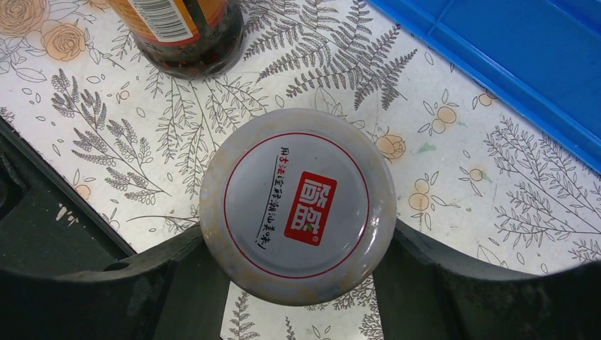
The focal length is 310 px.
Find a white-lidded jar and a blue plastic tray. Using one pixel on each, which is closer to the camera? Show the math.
White-lidded jar: at (299, 202), depth ≈ 9.2 cm
Blue plastic tray: at (522, 42), depth ≈ 16.3 cm
Depths: 9.2 < 16.3
Answer: white-lidded jar
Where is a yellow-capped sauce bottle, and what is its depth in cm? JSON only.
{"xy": [186, 31], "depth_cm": 15.0}
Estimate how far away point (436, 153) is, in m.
0.197
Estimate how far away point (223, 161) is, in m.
0.095
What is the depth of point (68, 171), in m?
0.189
